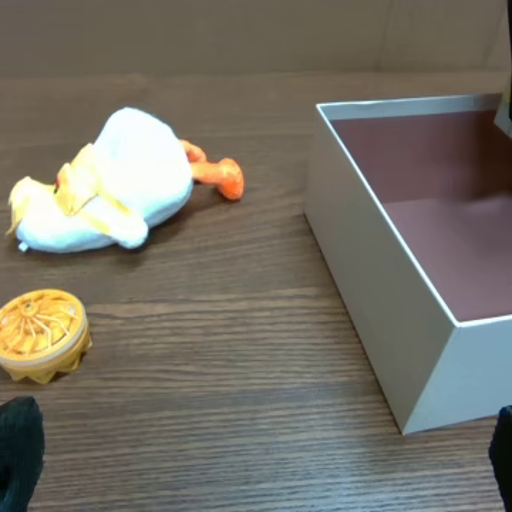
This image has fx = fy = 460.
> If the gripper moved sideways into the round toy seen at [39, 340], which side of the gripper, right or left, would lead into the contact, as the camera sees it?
Left
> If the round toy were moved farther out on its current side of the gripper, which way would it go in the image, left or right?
Left
